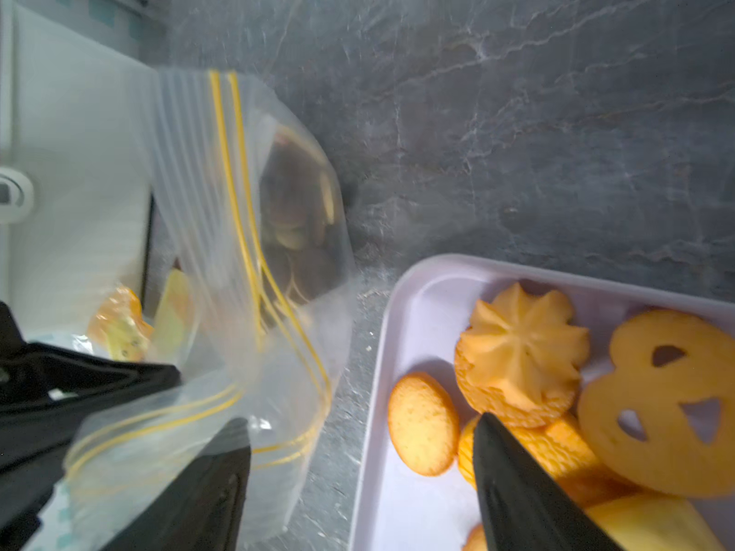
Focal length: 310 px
Along the line the hand is pointing, how far ahead of the fingertips does the tray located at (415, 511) lie in cm? Looking down the gripper's axis, the fingertips are behind the tray by 2.7 cm.
Looking at the gripper, is the tray off to its left or its right? Relative to the end effector, the tray falls on the right.
What vertical jog, in the gripper's own frame, puts the fingertips in line with the tray in cm? In the wrist camera image, the vertical offset of the tray from the gripper's pointing line is 8.8 cm down.
